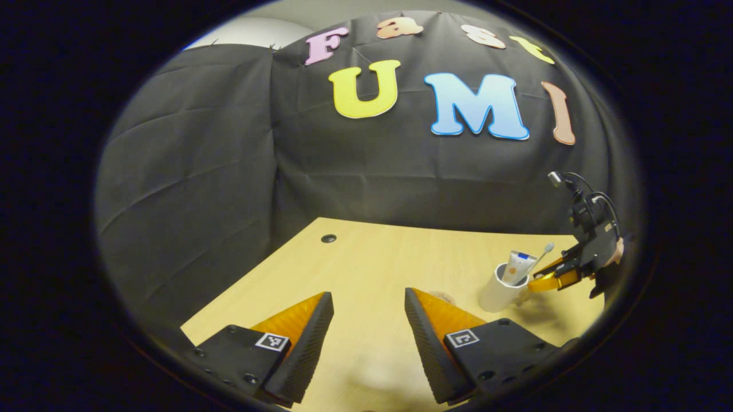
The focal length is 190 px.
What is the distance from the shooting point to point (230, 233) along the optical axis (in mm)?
760

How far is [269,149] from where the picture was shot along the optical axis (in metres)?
0.920

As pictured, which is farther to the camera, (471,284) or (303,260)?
(303,260)

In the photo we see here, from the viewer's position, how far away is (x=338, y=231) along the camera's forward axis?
0.738m

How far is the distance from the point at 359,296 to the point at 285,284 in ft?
0.722

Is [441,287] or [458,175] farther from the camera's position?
[458,175]

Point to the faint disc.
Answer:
(442,296)

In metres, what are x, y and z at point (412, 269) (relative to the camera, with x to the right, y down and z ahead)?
(0.133, 0.204, 0.493)

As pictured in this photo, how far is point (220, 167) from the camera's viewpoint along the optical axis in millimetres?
675

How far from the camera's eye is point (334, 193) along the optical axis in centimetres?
87.9

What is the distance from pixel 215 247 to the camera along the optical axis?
67.1 cm

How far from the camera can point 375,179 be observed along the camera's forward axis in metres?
0.780

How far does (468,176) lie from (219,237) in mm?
1211

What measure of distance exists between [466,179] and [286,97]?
1050 millimetres

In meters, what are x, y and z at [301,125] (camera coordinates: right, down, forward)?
(-0.340, -0.488, 0.810)

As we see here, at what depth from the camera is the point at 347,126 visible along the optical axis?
734mm

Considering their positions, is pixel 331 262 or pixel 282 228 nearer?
pixel 331 262

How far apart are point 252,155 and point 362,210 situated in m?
0.709
